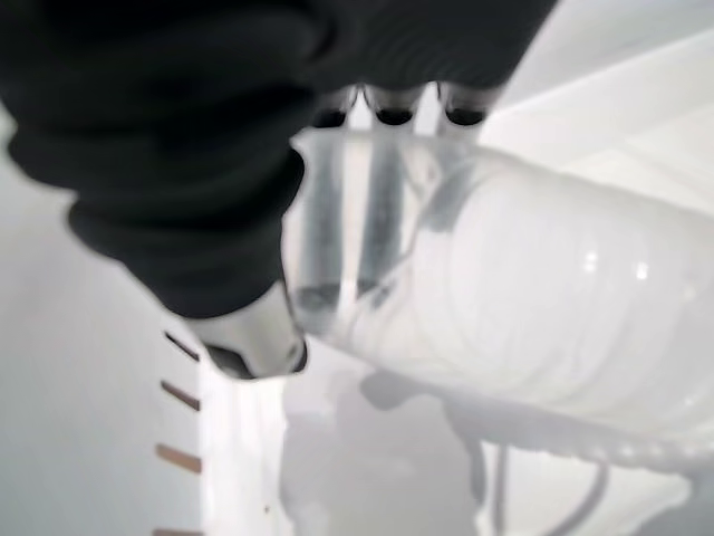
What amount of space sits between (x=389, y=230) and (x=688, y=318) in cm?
7.6

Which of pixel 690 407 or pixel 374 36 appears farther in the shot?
pixel 690 407

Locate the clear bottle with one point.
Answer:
(491, 290)

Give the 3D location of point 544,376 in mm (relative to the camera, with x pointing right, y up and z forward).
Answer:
(53, -24, 92)

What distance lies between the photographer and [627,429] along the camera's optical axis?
4.01 inches

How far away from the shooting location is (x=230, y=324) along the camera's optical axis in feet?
0.253

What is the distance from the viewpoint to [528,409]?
0.189 m

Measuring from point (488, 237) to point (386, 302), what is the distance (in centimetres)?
3.2

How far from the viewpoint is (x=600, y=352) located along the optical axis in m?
0.093

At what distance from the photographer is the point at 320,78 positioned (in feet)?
0.207

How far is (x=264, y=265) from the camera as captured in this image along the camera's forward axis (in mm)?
68

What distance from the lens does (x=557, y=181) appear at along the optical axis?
105mm

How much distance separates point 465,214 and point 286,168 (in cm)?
5.1

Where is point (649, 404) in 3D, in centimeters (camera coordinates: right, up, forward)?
(7.8, -3.1, 8.9)

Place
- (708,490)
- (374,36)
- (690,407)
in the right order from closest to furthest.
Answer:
(374,36)
(690,407)
(708,490)

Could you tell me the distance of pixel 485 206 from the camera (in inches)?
3.68

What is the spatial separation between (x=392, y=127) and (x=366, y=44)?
75 millimetres

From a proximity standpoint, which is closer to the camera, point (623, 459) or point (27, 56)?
point (27, 56)
